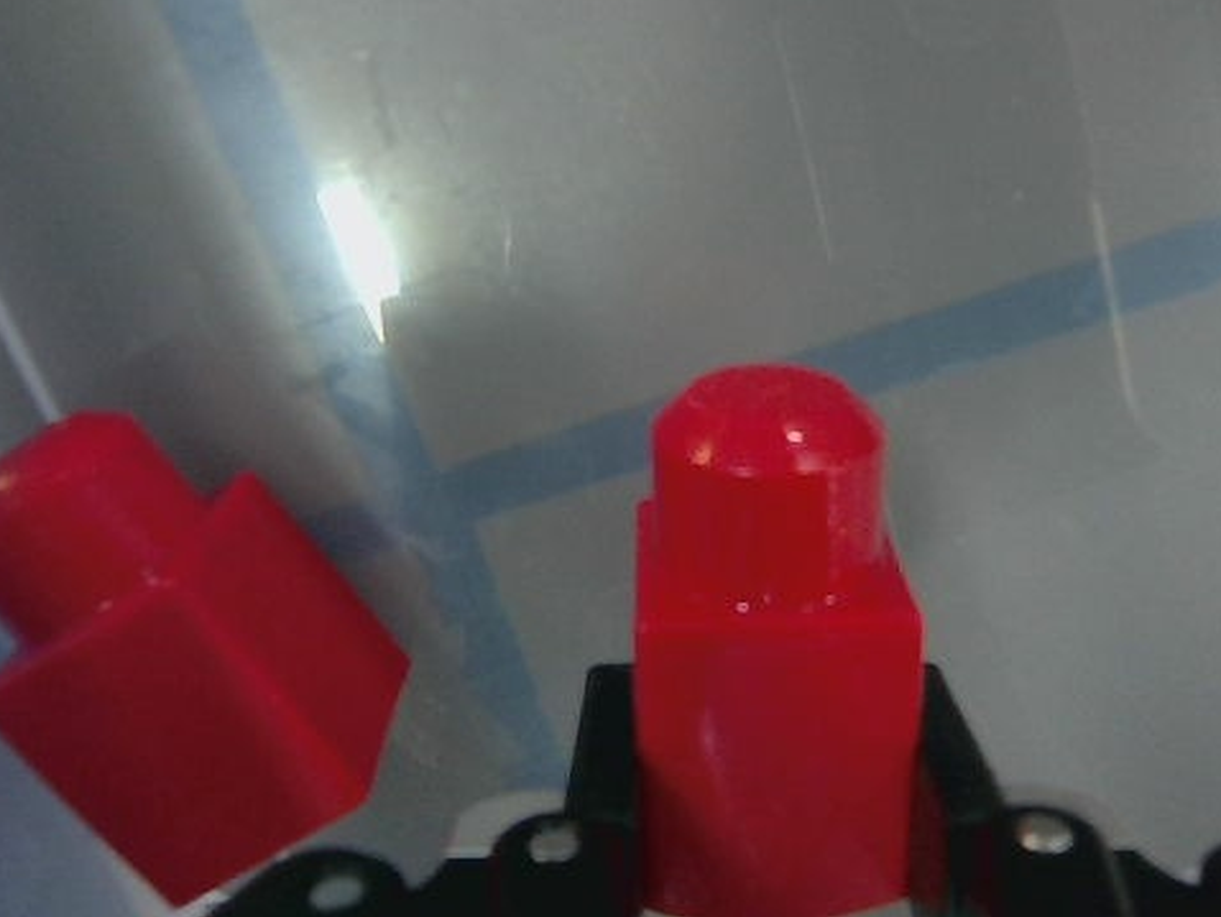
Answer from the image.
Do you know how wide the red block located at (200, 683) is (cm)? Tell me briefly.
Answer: Just about 5.7 cm.
